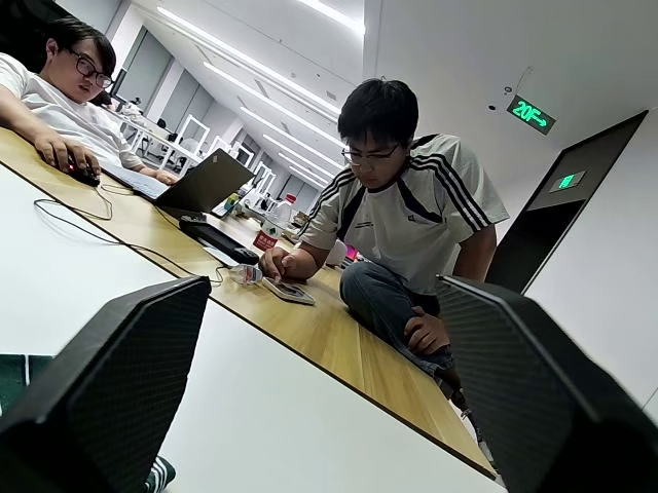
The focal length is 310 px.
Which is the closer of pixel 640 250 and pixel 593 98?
pixel 640 250

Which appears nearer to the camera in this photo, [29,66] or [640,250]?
[29,66]

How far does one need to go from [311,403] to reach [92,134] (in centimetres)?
118.3

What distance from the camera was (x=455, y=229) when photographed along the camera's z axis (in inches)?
34.92

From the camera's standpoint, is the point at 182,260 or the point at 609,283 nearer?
the point at 182,260

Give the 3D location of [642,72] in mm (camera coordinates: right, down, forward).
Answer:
(1801, -1106, 1722)

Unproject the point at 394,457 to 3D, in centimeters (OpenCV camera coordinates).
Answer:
(8.0, 22.7, 37.1)

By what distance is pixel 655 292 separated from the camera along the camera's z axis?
121.5 centimetres

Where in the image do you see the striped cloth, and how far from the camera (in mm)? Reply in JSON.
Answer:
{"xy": [160, 475], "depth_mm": 181}

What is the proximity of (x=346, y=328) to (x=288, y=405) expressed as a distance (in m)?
0.431

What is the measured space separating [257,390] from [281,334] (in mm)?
174

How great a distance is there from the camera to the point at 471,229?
851mm

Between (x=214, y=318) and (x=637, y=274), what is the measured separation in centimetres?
175.8

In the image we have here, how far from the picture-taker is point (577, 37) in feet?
5.765

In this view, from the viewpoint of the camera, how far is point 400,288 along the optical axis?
0.919 m

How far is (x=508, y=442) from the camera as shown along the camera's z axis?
6.8 cm

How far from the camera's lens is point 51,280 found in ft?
1.041

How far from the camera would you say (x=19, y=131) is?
2.284 ft
